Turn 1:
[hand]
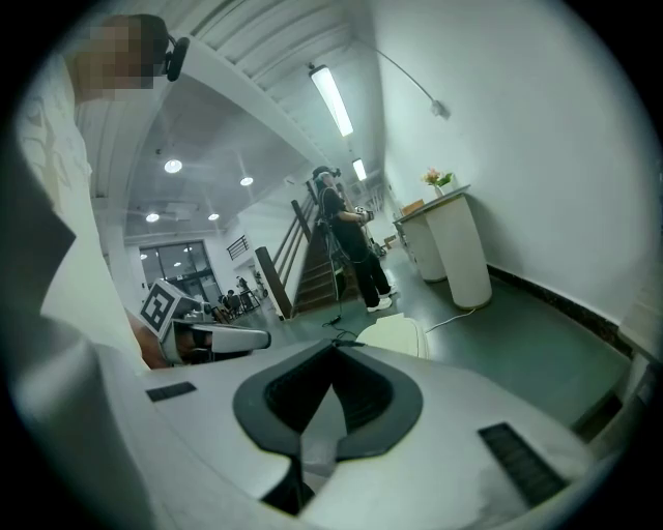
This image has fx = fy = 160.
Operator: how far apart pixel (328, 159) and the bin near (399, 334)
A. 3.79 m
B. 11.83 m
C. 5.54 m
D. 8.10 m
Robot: A
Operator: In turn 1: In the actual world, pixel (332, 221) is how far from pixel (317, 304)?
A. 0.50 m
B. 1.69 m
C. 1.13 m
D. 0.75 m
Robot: B
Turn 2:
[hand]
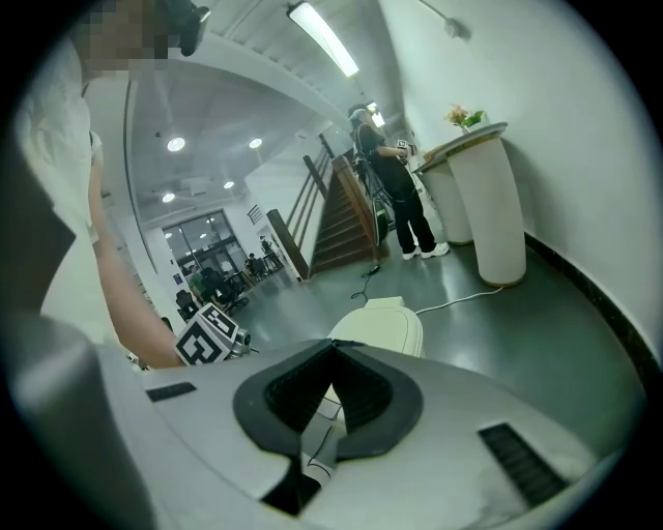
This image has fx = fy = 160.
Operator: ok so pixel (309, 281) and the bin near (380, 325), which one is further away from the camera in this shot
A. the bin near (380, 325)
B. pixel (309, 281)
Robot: B
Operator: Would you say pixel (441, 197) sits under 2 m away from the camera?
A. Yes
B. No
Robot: A
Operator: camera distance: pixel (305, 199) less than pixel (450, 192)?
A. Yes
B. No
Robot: B
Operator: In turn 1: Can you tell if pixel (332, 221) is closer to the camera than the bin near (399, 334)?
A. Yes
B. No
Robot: B
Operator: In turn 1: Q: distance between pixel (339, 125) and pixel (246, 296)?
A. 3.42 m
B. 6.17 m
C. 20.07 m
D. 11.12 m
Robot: B
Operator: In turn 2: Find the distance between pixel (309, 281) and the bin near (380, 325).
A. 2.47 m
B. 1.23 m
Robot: A
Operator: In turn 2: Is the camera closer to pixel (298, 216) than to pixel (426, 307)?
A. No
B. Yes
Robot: A
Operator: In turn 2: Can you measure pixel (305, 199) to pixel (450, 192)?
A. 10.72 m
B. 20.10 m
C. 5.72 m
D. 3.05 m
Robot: D
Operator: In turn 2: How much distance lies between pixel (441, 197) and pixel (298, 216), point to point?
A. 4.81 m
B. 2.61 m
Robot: B
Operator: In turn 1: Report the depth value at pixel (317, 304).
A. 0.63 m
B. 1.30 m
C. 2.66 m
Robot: C
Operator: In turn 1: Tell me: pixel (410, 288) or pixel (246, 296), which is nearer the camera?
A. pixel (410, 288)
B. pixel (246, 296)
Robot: A
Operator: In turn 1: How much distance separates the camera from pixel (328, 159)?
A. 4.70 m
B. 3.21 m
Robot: B
